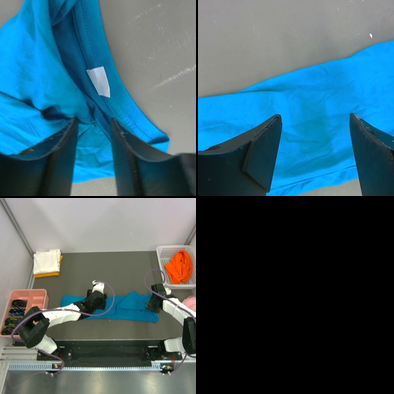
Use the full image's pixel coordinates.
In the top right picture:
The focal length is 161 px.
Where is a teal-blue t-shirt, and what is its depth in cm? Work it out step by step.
Pixel: (352, 89)
Edge pixels: (306, 68), (342, 183)
Apparent span = sqrt((342 - 306)^2 + (183 - 68)^2) = 121 px
Physical span ≈ 15.2 cm
Distance from the camera = focal length * physical span / apparent span = 161 * 15.2 / 121 = 20.2 cm
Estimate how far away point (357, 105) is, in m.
0.198
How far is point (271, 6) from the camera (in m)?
0.223
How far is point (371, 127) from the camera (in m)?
0.106
